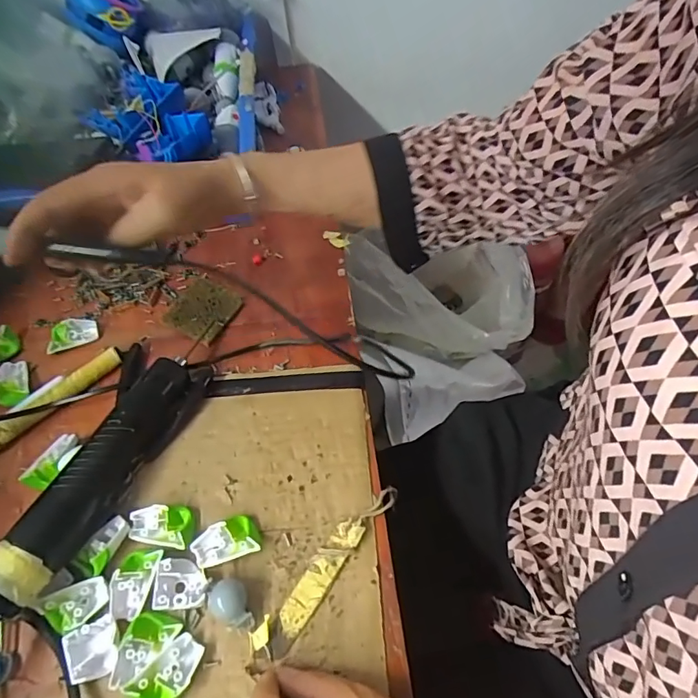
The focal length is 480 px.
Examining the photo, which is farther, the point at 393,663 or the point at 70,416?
the point at 70,416

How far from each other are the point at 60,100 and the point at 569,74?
0.539m

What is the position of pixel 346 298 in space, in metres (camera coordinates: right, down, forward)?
(-0.003, -0.050, 0.470)

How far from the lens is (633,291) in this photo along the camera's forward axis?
19.6cm

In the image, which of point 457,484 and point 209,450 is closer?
point 209,450

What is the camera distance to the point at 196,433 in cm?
38.9

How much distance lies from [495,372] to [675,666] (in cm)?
59.0

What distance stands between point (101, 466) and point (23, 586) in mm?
81

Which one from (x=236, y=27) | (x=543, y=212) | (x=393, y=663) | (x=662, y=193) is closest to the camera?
(x=662, y=193)

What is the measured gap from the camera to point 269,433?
1.268ft

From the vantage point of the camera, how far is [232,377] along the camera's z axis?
41.9cm

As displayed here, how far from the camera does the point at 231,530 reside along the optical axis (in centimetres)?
33.8

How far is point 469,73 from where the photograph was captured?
555 millimetres

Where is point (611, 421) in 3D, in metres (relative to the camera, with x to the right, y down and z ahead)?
(0.109, 0.030, 0.200)

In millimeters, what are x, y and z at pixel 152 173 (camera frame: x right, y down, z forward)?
(-122, -110, 300)

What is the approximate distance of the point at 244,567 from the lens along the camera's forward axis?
334 millimetres

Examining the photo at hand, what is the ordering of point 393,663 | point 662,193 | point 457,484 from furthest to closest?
point 457,484, point 393,663, point 662,193

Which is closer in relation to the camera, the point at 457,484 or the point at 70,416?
the point at 70,416

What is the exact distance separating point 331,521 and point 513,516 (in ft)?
0.459

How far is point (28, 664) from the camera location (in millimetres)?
311

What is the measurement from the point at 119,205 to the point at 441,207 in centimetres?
22.9

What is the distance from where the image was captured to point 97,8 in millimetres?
553

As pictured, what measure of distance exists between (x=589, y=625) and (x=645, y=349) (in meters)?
0.150
